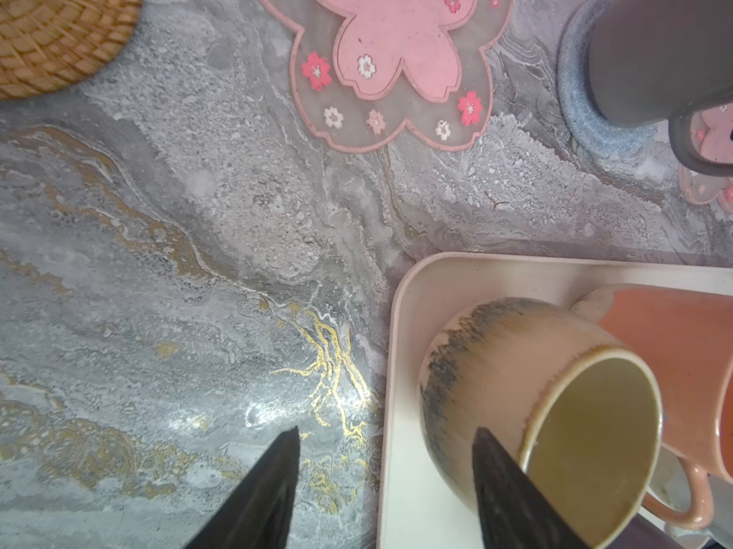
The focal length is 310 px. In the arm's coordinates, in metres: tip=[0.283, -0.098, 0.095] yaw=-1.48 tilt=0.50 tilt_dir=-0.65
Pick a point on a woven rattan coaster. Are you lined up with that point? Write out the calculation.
Woven rattan coaster: at (24, 46)
Spot straight below the gripper: (329, 350)
Gap right in the image ≈ -0.113 m
Gap up in the image ≈ 0.127 m
Image right, in the arm's axes = (cos(yaw), sin(yaw)) = (cos(-1.48), sin(-1.48)) = (0.091, -0.996)
Image up, in the arm's axes = (-sin(yaw), cos(yaw)) = (0.996, 0.091)
Move = gap right × image right + gap up × image up = -0.113 × (0.091, -0.996) + 0.127 × (0.996, 0.091) = (0.116, 0.124) m
New position = tip + move = (0.283, -0.098) + (0.116, 0.124) = (0.399, 0.026) m
Distance to move = √(0.116² + 0.124²) = 0.170 m
Lined up (within 0.02 m)? 0.170 ≥ 0.02, so no
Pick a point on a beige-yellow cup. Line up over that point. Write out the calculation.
Beige-yellow cup: at (525, 372)
Spot straight below the gripper: (329, 350)
Gap right in the image ≈ 0.059 m
Gap up in the image ≈ 0.011 m, after correcting for the viewing angle (in raw pixels, the point is below the landing spot)
Image right, in the arm's axes = (cos(yaw), sin(yaw)) = (cos(-1.48), sin(-1.48)) = (0.091, -0.996)
Image up, in the arm's axes = (-sin(yaw), cos(yaw)) = (0.996, 0.091)
Move = gap right × image right + gap up × image up = 0.059 × (0.091, -0.996) + 0.011 × (0.996, 0.091) = (0.016, -0.058) m
New position = tip + move = (0.283, -0.098) + (0.016, -0.058) = (0.299, -0.156) m
Distance to move = √(0.016² + (-0.058)²) = 0.060 m
Lined up before the move (within 0.02 m)? 0.060 ≥ 0.02, so no
